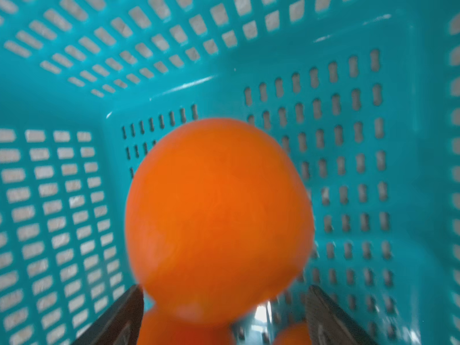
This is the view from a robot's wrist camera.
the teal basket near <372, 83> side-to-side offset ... 0.077 m right.
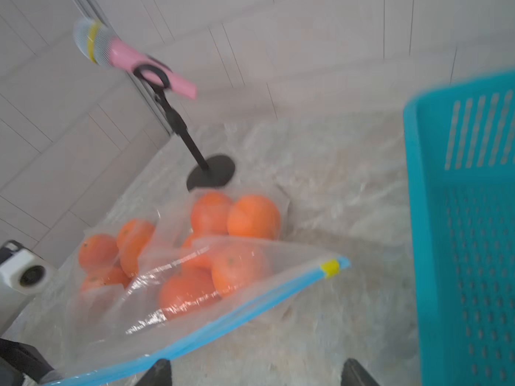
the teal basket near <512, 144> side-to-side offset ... 0.300 m right.
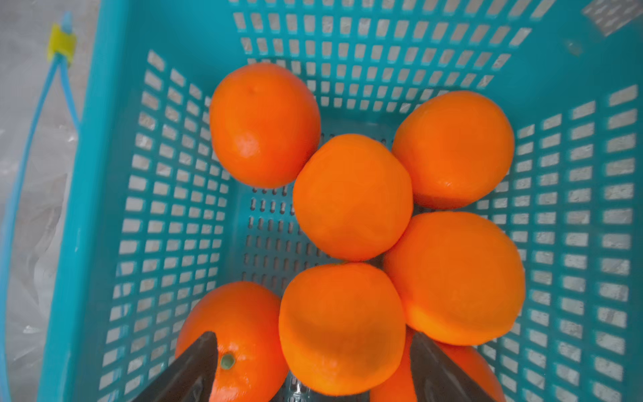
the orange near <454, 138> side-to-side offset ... 0.084 m right.
